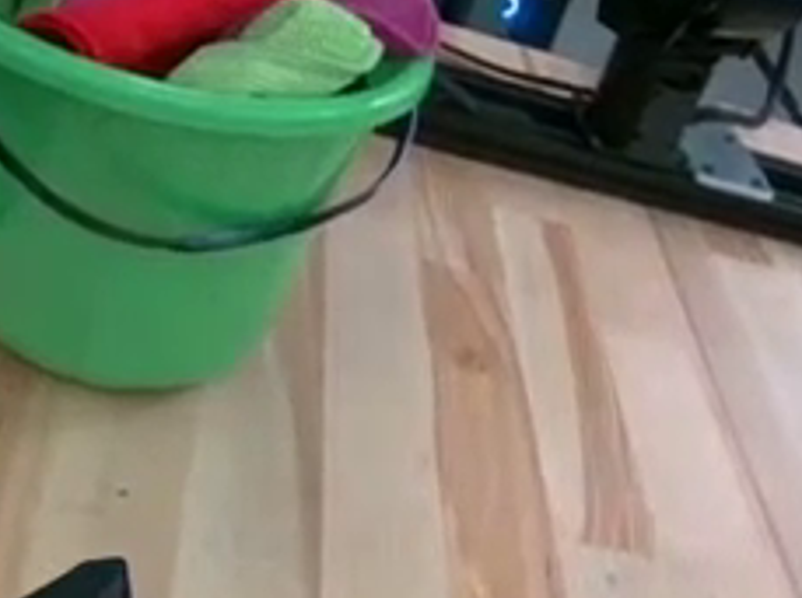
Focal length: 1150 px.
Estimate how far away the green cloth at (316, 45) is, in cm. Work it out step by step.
Actual span ≈ 4.9 cm
Edge pixels: (211, 45), (379, 45)
Span in the image = 379 - 211 = 168 px
Distance = focal length × actual span / span in the image = 1150 × 4.9 / 168 = 33.5 cm
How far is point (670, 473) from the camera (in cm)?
46.7
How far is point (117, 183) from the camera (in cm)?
31.5
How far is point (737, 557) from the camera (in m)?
0.439
